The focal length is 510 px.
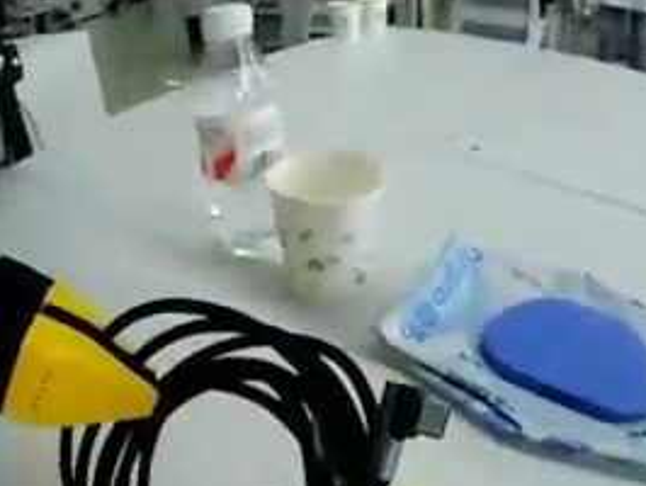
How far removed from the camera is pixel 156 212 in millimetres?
446

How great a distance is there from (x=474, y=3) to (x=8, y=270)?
9.032ft

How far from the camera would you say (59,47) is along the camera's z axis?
68.66 inches

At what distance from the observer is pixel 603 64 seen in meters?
0.848

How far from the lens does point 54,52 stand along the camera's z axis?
1735 millimetres

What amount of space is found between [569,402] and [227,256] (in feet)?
0.842

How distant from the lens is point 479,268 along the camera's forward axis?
12.60 inches

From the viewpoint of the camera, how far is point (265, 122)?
32.5 centimetres

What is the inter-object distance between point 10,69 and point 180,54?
4.191 m

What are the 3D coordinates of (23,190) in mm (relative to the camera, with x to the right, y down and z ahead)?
(-352, -66, 527)

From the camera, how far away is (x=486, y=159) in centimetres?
49.2

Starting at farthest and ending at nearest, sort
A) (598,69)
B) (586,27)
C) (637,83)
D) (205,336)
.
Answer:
(586,27) > (598,69) > (637,83) > (205,336)

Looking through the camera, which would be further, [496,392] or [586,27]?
[586,27]

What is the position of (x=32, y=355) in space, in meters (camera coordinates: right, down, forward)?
(-0.079, 0.029, 0.121)

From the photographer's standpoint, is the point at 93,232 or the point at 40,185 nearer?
the point at 93,232

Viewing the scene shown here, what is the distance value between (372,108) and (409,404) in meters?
0.561

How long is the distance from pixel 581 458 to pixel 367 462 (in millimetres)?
160

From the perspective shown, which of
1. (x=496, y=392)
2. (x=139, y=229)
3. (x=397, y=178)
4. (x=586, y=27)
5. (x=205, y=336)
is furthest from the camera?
(x=586, y=27)

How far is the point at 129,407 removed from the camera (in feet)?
0.461

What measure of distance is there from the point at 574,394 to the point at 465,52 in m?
0.799

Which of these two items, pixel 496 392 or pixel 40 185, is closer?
pixel 496 392

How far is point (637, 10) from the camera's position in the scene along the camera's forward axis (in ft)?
6.907

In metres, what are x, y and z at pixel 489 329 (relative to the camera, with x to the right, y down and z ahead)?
(0.094, 0.048, 0.276)
